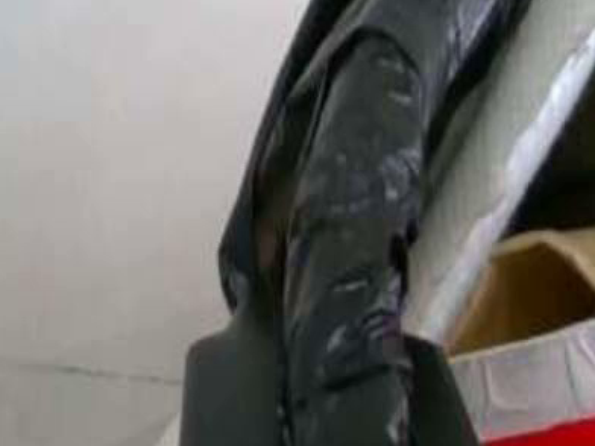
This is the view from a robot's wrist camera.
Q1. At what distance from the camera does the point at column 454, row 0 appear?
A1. In this image, the depth of the point at column 454, row 0 is roughly 135 mm.

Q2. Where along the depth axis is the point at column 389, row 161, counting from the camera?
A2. The depth at the point at column 389, row 161 is 117 mm.

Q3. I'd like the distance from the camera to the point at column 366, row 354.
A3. The distance from the camera to the point at column 366, row 354 is 106 mm.

